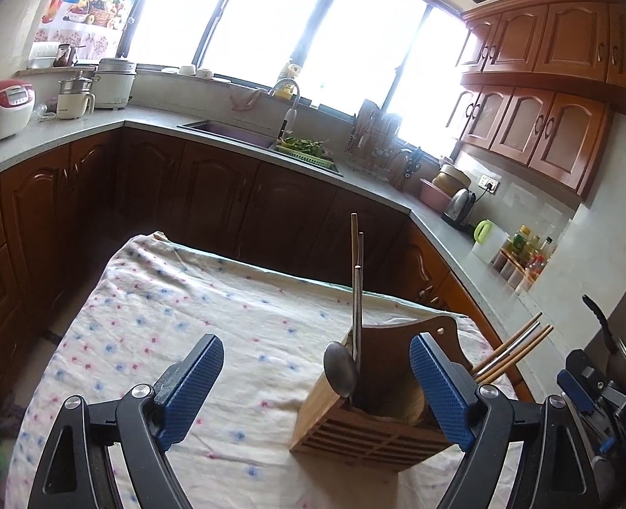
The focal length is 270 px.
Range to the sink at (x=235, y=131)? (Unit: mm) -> 1391mm.
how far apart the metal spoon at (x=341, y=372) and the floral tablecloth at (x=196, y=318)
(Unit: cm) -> 25.4cm.
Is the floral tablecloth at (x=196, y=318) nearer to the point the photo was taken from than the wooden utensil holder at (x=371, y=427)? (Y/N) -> N.
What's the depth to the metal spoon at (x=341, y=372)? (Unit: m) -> 0.146m.
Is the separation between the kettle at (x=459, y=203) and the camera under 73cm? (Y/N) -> N.
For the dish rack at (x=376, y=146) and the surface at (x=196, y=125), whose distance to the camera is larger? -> The dish rack at (x=376, y=146).
